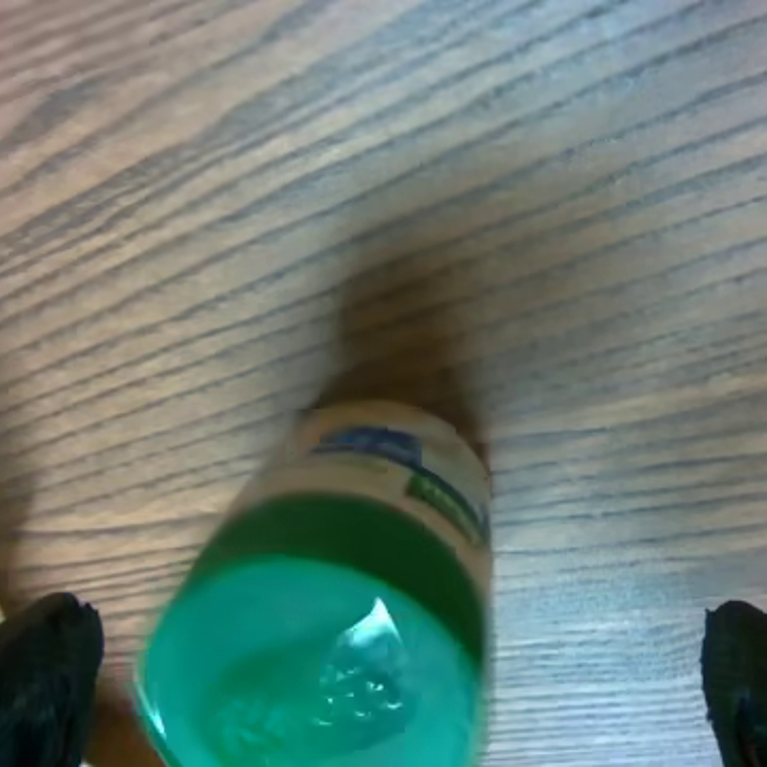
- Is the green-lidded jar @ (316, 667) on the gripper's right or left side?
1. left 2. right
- 1
